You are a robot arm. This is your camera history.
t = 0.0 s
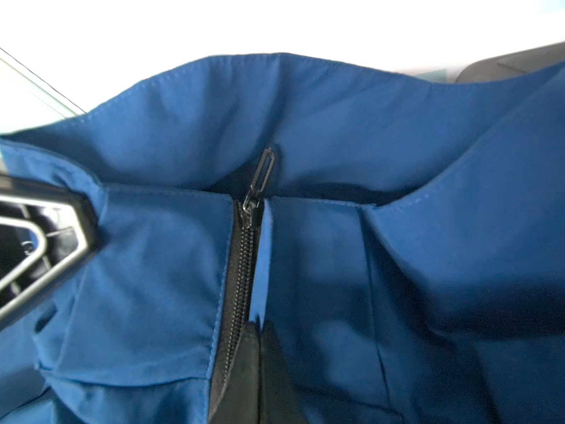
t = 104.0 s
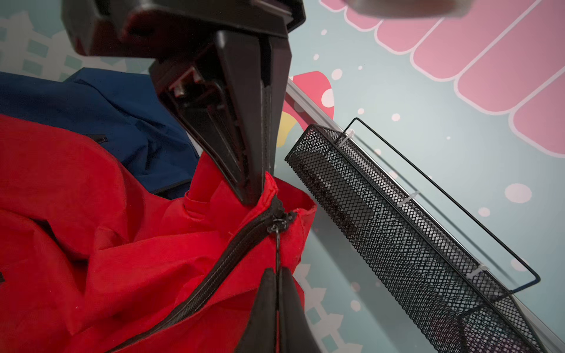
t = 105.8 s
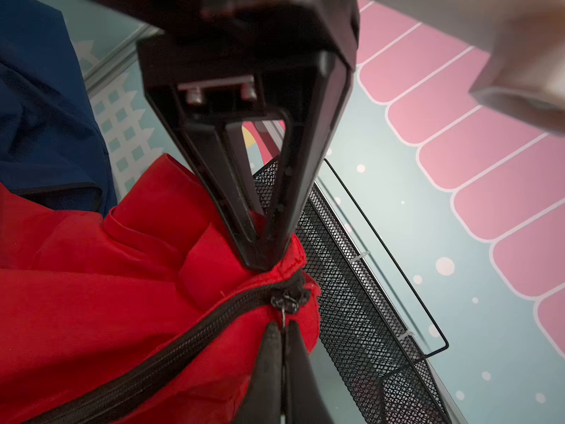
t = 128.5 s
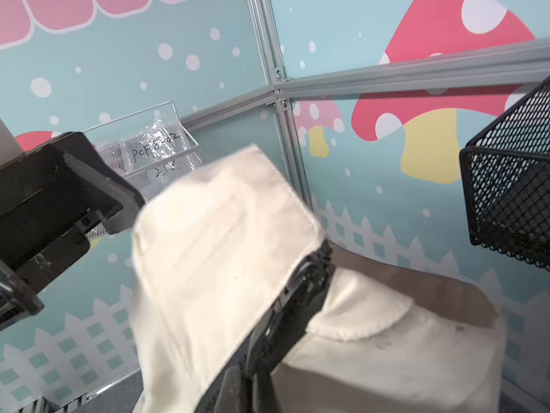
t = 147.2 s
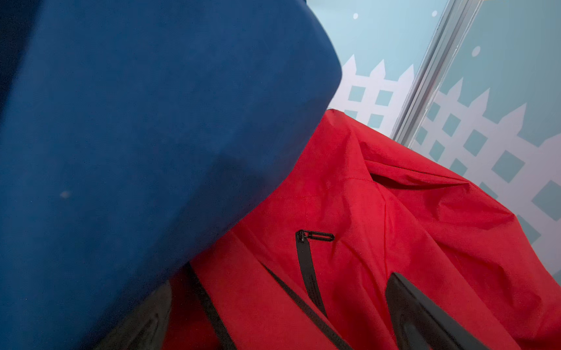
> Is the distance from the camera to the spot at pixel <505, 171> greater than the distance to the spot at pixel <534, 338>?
yes
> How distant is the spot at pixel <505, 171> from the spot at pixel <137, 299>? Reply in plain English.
Straight-line distance, the spot at pixel <137, 299> to the spot at pixel <505, 171>: 40.1 cm.
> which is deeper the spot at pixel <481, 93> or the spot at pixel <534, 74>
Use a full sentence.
For the spot at pixel <481, 93> versus the spot at pixel <534, 74>, the deeper object is the spot at pixel <481, 93>.
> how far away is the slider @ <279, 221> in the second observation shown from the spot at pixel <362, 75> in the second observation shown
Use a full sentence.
The spot at pixel <362, 75> in the second observation shown and the slider @ <279, 221> in the second observation shown are 49.6 cm apart.
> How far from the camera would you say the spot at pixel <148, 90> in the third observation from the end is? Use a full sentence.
Looking through the camera, the spot at pixel <148, 90> in the third observation from the end is about 8.1 cm away.
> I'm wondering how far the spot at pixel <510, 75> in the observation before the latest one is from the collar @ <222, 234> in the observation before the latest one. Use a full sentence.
The collar @ <222, 234> in the observation before the latest one and the spot at pixel <510, 75> in the observation before the latest one are 34.1 cm apart.
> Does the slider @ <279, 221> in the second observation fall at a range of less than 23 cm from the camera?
yes
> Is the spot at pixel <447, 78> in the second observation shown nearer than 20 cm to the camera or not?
no
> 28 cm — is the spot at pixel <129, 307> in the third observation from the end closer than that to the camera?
yes
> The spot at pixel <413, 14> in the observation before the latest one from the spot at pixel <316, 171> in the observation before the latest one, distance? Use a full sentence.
The vector from the spot at pixel <413, 14> in the observation before the latest one to the spot at pixel <316, 171> in the observation before the latest one has a length of 37.1 cm.
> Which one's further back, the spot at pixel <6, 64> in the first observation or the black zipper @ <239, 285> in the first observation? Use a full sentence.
Comparing the black zipper @ <239, 285> in the first observation and the spot at pixel <6, 64> in the first observation, the more distant object is the spot at pixel <6, 64> in the first observation.
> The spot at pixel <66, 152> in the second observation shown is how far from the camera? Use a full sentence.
By my estimate, the spot at pixel <66, 152> in the second observation shown is 29.8 cm from the camera.
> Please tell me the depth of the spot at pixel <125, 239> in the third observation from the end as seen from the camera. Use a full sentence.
The z-distance from the camera to the spot at pixel <125, 239> in the third observation from the end is 13.4 cm.
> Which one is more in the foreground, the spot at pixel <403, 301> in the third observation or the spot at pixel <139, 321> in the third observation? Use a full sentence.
Of the spot at pixel <403, 301> in the third observation and the spot at pixel <139, 321> in the third observation, the camera is closer to the spot at pixel <139, 321> in the third observation.
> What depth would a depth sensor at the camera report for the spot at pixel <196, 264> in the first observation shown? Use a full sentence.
Measured from the camera, the spot at pixel <196, 264> in the first observation shown is 11.3 cm away.
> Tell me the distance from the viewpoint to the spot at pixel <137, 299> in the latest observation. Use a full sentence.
By my estimate, the spot at pixel <137, 299> in the latest observation is 7.4 cm from the camera.
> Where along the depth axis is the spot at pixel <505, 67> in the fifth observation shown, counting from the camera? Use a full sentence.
The spot at pixel <505, 67> in the fifth observation shown has a depth from the camera of 29.5 cm.
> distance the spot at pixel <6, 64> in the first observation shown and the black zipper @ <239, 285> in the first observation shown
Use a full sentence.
As the crow flies, the spot at pixel <6, 64> in the first observation shown to the black zipper @ <239, 285> in the first observation shown is 66.0 cm.
